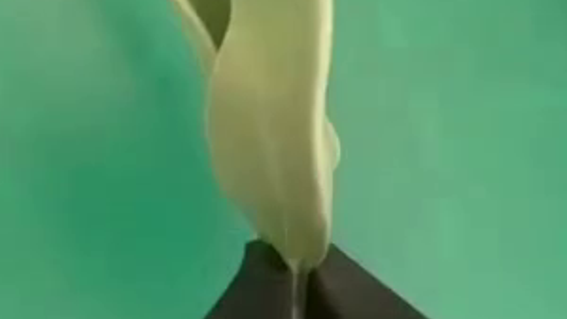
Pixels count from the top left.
- Which is further into the scene, point (138, 17) or point (516, 2)?
- Point (516, 2)
- I'd like the distance from the camera to point (369, 202). (in centimetres)
- Around 17 centimetres
- Quick one: depth of point (467, 182) (centimetres)?
- Around 18 centimetres
- Tell me the distance between the camera and point (435, 34). (in centimetres)
- Around 18 centimetres
